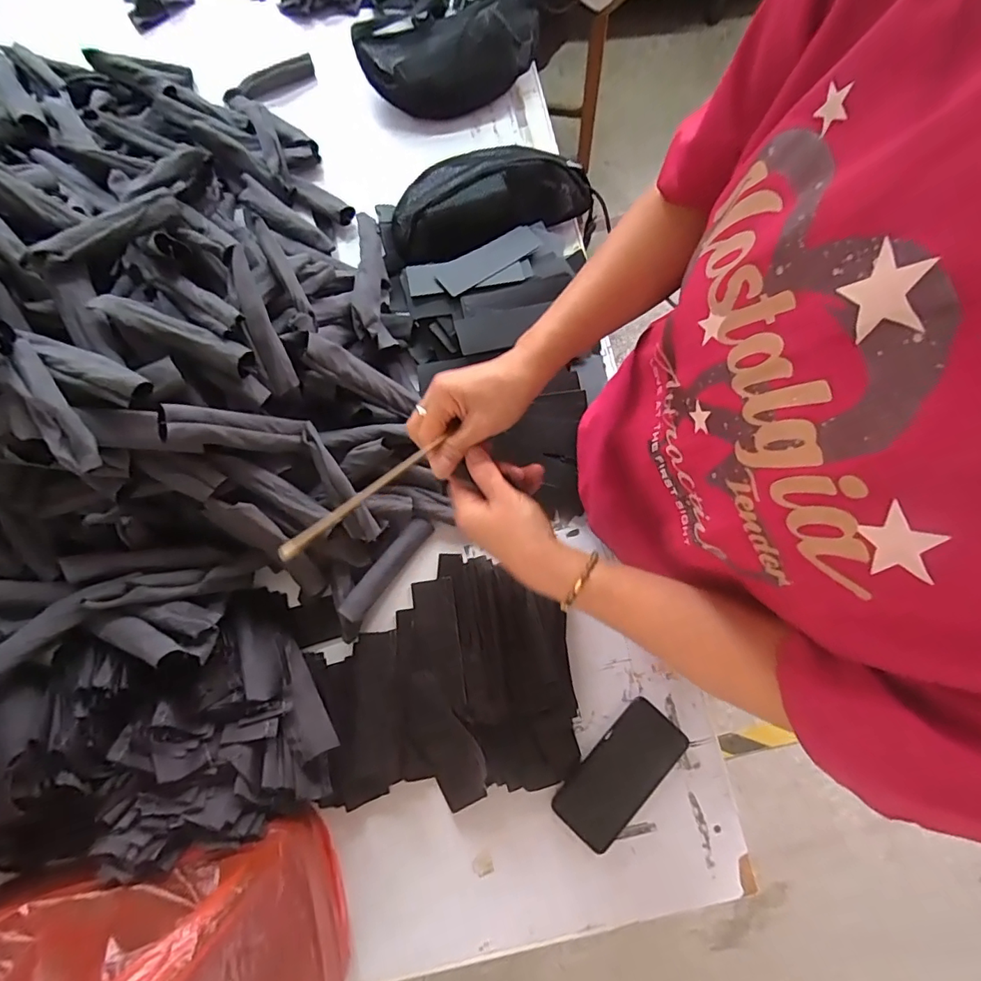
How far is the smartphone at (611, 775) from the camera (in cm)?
58.6
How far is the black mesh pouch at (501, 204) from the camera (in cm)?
72.3
